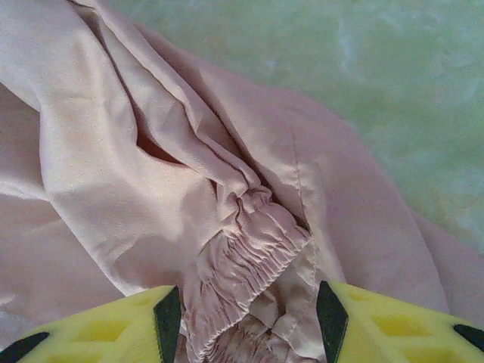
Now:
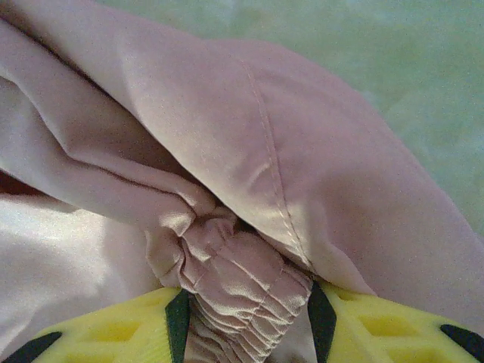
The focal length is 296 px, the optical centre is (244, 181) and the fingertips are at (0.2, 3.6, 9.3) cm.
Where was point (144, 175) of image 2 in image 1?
[226, 155]
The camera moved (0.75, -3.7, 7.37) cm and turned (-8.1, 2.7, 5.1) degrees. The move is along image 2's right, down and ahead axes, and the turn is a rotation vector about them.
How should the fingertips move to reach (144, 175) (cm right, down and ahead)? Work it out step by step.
Same point in image 1: (226, 155)
Lens distortion: small
Without the rotation = (226, 155) rotated by (8.1, -2.7, -5.1) degrees = (207, 114)
Shift in x = 207 − 144 = 63 px
Pixels from centre = 207 − 244 = -37 px
Depth = (focal length × move right − pixels from centre × move ahead) ÷ shift = (296 × 0.75 − (-37) × 7.37) ÷ 63 = (222 − (-272.69)) ÷ 63 = 494.69 ÷ 63 = 7.9 cm
Right of the camera = (x − centre x) × depth ÷ focal length = (144 − 244) × 7.9 ÷ 296 = -2.7 cm
Down from the camera = (y − centre y) × depth ÷ focal length = (175 − 181) × 7.9 ÷ 296 = -0.2 cm
From the fingertips = (right, down, depth) − fingertips = (-2.7, -0.2, 7.9) − (0.2, 3.6, 9.3) = (-2.9, -3.8, -1.4) cm
Between the fingers? no
